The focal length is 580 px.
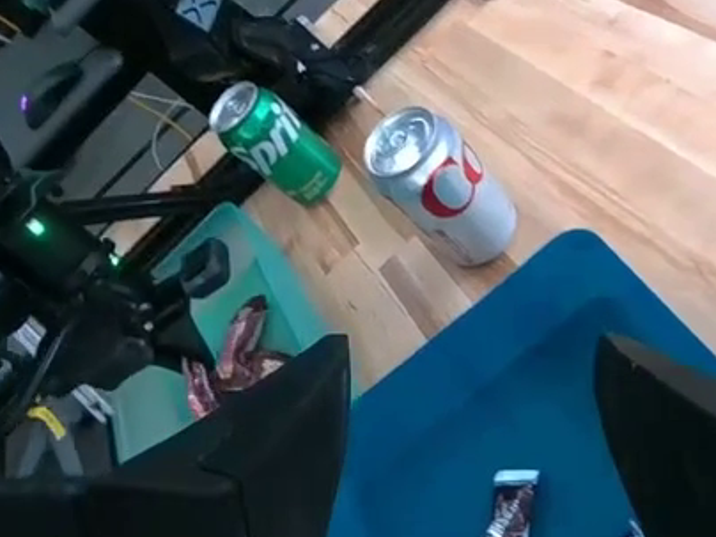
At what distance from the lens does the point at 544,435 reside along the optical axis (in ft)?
1.14

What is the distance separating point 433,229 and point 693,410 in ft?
1.08

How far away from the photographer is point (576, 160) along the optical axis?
1.393 feet

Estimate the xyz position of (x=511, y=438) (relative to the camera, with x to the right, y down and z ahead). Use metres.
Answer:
(0.099, 0.109, 0.361)

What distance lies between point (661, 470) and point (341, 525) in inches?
13.81

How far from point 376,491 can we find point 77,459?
1.233ft

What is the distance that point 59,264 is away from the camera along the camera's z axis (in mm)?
431

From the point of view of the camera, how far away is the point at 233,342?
518mm

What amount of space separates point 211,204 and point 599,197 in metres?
0.42

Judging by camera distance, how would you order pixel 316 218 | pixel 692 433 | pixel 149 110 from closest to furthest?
pixel 692 433 < pixel 316 218 < pixel 149 110

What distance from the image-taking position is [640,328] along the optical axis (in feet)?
1.10

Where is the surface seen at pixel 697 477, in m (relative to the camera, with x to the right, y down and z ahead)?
(0.043, 0.027, 0.069)

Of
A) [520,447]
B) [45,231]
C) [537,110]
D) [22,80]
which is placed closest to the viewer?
[520,447]

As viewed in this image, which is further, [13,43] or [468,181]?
[13,43]

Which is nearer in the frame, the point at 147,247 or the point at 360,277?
the point at 360,277

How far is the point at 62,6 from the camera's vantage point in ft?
3.01

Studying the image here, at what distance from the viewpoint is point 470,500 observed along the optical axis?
36.0cm

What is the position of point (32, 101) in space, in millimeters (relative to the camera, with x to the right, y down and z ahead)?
(-523, -271, 990)

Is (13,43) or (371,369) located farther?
(13,43)

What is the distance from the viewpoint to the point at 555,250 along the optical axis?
1.082ft

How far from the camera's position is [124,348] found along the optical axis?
0.43 m

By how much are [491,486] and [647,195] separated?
8.74 inches

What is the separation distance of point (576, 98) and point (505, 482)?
30.4cm
